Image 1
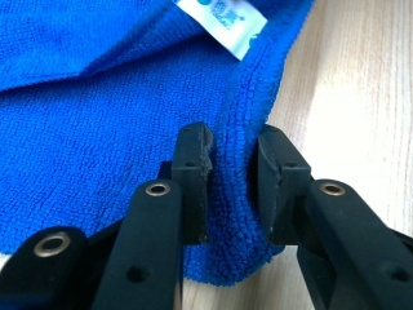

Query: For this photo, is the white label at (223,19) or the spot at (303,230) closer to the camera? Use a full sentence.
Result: For the white label at (223,19) versus the spot at (303,230), closer to the camera is the spot at (303,230).
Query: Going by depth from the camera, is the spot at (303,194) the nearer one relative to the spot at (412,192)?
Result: yes
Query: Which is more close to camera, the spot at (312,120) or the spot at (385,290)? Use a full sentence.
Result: In the depth comparison of the spot at (312,120) and the spot at (385,290), the closer one is the spot at (385,290).
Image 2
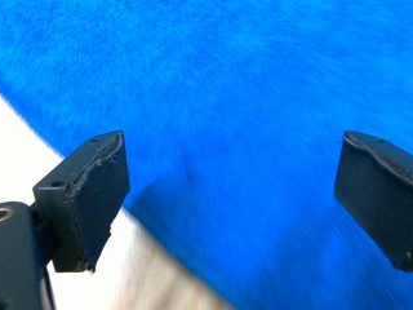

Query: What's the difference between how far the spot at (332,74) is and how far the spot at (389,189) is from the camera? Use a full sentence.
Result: With the spot at (389,189) set to zero depth, the spot at (332,74) sits at 3.2 in.
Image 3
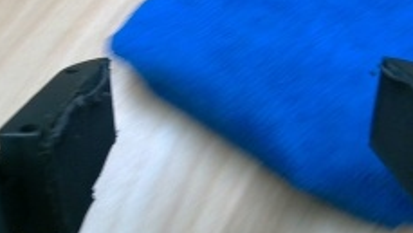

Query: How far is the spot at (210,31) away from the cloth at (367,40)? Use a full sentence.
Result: The Euclidean distance from the spot at (210,31) to the cloth at (367,40) measures 2.9 in.
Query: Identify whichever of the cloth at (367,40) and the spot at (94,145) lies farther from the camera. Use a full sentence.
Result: Between the cloth at (367,40) and the spot at (94,145), the object deeper in the scene is the cloth at (367,40).
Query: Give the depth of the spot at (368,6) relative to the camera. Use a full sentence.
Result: The z-distance from the camera to the spot at (368,6) is 7.3 in.
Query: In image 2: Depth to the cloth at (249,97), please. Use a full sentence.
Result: The camera sees the cloth at (249,97) at a depth of 6.0 in.
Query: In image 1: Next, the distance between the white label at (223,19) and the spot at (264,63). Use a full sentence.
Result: The white label at (223,19) and the spot at (264,63) sit about 1.0 in from each other.
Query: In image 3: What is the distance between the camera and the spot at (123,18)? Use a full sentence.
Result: The spot at (123,18) has a depth from the camera of 7.9 in.
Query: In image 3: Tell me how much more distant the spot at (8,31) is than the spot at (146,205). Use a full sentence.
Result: With the spot at (146,205) set to zero depth, the spot at (8,31) sits at 1.8 in.
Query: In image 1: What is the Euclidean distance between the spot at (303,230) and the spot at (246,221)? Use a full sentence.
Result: Measured in 3D, the distance from the spot at (303,230) to the spot at (246,221) is 0.7 in.
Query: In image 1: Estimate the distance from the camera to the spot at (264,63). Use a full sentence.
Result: The distance from the camera to the spot at (264,63) is 3.9 in.
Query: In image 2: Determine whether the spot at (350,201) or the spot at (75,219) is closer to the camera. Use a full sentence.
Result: In the depth comparison of the spot at (350,201) and the spot at (75,219), the closer one is the spot at (75,219).
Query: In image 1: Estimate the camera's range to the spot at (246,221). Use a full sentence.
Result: The spot at (246,221) appears at a camera distance of 3.3 in.
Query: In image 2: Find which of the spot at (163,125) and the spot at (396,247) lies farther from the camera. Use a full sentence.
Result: Given the spot at (163,125) and the spot at (396,247), the farther one from the lens is the spot at (163,125).
